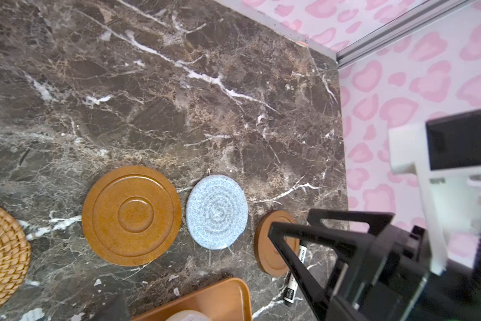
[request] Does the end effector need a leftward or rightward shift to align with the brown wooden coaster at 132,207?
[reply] Left
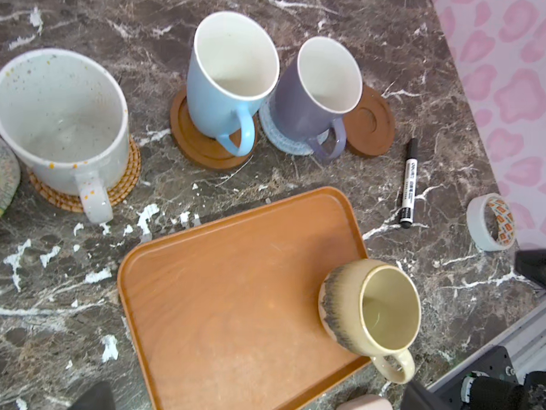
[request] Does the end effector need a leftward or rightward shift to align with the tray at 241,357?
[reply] Left
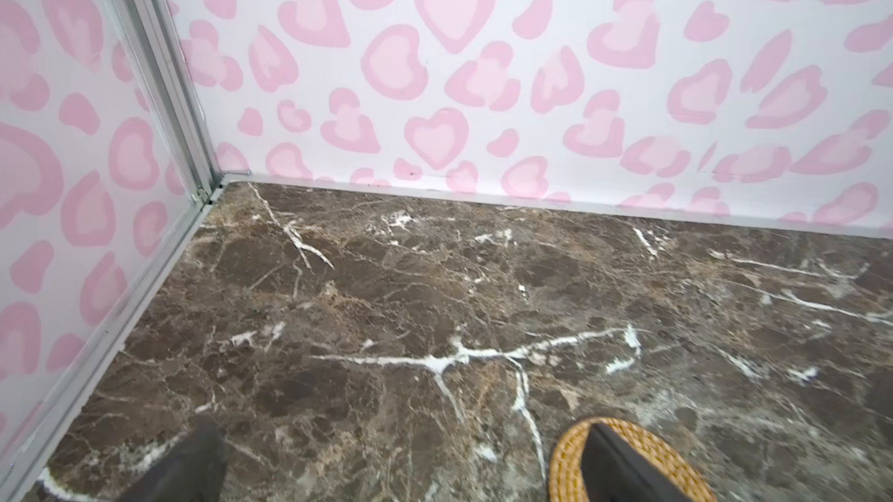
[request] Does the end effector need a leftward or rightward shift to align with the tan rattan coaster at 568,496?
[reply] Right
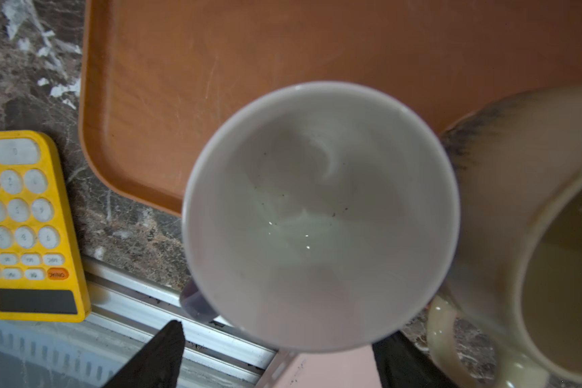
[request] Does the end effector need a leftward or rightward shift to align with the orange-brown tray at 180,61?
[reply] Left
